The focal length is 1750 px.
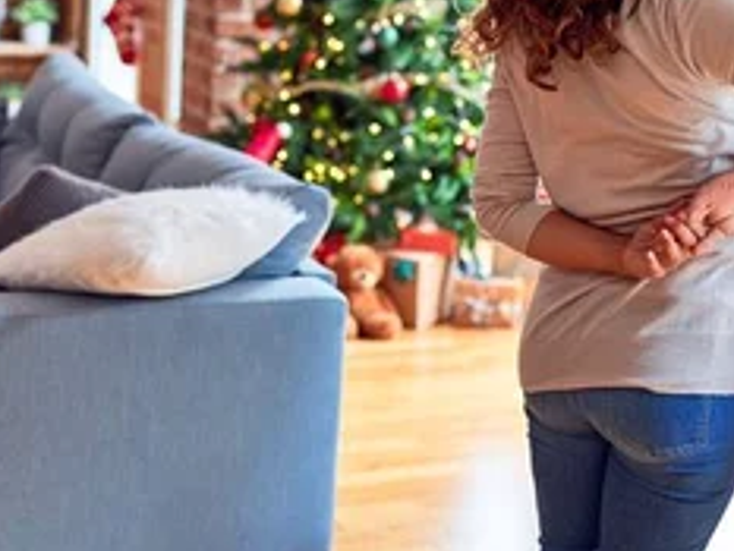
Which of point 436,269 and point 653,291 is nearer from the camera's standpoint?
point 653,291

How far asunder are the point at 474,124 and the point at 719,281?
357cm

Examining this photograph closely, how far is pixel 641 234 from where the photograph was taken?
206 cm

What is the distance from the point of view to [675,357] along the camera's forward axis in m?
2.10

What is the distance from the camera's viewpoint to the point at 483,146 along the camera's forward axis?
7.44 feet

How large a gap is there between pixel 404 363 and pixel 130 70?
3620mm

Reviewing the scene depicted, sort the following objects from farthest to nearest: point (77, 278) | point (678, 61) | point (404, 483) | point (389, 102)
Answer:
1. point (389, 102)
2. point (404, 483)
3. point (77, 278)
4. point (678, 61)

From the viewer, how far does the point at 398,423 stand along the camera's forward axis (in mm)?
4711

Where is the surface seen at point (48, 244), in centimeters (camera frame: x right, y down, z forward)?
(-56, -5, 303)

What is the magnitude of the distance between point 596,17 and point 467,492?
2.39 m

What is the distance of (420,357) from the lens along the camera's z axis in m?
5.31

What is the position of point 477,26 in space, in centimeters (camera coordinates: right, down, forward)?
(13, -30, 213)

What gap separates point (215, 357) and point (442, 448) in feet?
5.11

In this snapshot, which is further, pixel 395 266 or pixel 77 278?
pixel 395 266

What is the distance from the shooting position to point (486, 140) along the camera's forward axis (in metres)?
2.28

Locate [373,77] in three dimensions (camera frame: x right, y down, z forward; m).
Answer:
(0.02, -0.62, 5.46)

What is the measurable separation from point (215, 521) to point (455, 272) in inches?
104

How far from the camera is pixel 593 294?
2151 mm

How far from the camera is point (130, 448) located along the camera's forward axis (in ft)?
10.1

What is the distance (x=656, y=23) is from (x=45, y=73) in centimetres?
309

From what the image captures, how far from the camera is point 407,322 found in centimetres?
561

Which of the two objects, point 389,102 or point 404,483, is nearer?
point 404,483

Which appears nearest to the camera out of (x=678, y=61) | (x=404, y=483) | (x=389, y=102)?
(x=678, y=61)
